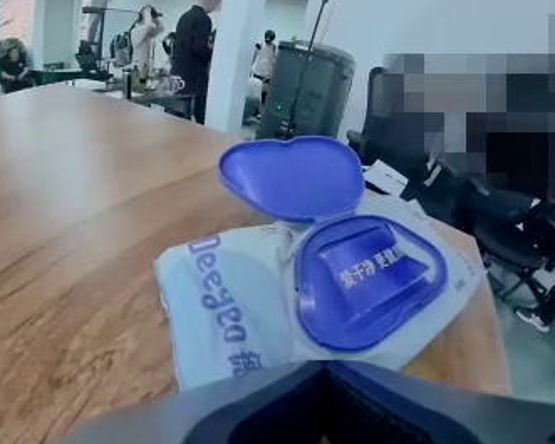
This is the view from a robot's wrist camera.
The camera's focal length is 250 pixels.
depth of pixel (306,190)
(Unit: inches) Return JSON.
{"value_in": 7.2}
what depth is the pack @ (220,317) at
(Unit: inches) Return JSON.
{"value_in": 4.5}
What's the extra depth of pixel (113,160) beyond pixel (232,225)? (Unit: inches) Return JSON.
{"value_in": 2.1}
